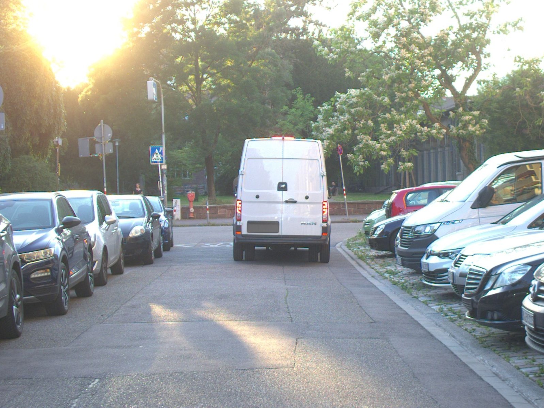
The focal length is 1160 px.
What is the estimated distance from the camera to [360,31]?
48.4 m

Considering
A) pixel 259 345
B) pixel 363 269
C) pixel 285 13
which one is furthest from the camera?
pixel 285 13

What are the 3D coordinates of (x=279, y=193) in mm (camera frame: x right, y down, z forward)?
(144, -197, 23452)

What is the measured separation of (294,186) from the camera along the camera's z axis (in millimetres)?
23396

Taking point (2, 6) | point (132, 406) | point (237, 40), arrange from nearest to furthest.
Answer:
point (132, 406) → point (2, 6) → point (237, 40)

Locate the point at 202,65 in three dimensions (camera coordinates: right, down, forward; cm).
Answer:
(-413, -814, 6886)

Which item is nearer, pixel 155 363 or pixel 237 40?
pixel 155 363

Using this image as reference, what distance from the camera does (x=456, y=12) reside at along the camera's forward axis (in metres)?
49.6

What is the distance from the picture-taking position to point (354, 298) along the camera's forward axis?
16.3 metres

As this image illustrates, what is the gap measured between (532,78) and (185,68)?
2385 centimetres

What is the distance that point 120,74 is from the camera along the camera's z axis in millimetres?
69078

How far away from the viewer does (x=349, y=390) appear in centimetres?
879

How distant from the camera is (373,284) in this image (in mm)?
19203

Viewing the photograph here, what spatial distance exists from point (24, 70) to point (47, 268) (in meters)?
19.6

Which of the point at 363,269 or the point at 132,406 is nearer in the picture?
the point at 132,406

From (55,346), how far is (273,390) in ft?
11.4

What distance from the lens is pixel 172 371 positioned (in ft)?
31.7

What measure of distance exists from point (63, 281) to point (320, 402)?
6594 mm

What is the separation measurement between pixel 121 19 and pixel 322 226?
48.3 metres

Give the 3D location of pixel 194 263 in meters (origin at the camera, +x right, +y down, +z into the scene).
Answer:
(-1.57, 1.20, 23.70)

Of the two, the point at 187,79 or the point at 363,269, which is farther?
the point at 187,79

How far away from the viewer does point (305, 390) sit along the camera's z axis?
28.7 feet

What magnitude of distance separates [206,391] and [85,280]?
24.3 feet
